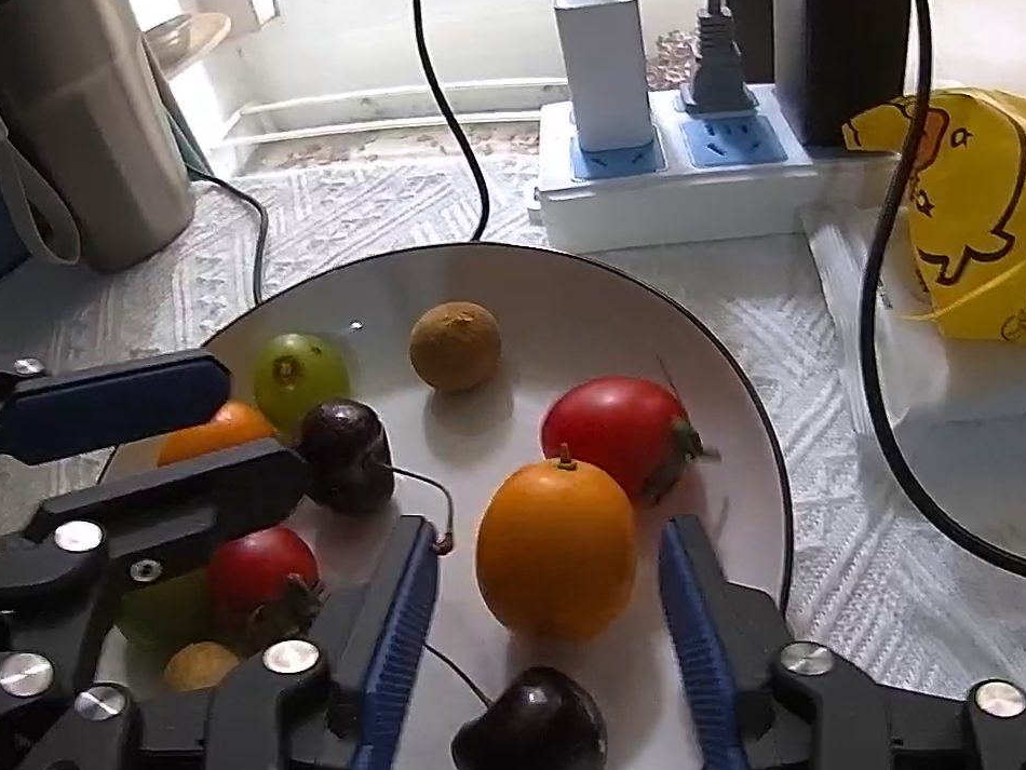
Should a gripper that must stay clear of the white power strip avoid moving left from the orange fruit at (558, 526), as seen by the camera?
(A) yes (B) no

(B)

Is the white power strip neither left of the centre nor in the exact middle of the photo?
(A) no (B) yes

(B)

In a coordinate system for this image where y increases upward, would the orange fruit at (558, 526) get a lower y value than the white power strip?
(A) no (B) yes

(B)

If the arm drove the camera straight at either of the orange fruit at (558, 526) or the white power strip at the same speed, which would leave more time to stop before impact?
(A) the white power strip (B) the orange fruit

(A)

